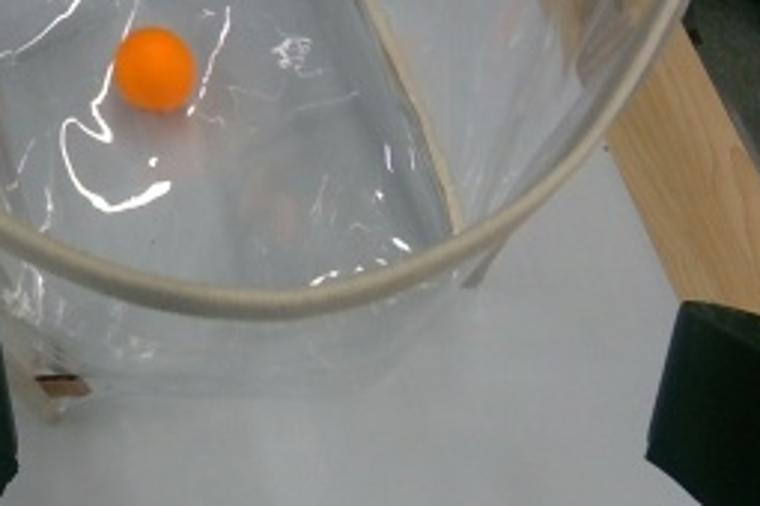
Q1. The orange ball width? [mm] Reply in plain English.
A1. The span of the orange ball from edge to edge is 42 millimetres.

Q2. i need the depth for the orange ball
[mm] Reply in plain English.
A2. The depth of the orange ball is 330 millimetres.

